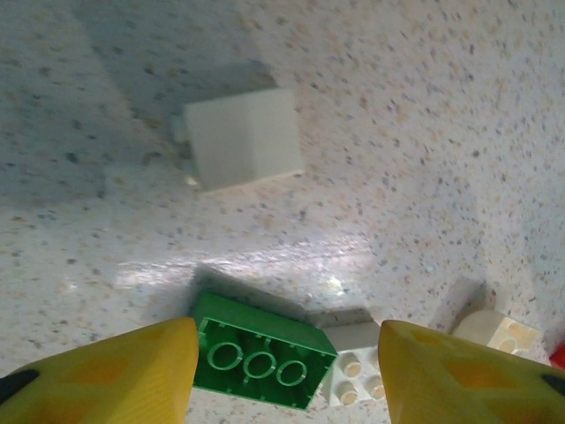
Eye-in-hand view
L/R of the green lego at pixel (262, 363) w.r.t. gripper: left
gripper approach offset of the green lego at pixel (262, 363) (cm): 3.4
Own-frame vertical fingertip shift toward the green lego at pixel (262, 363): down
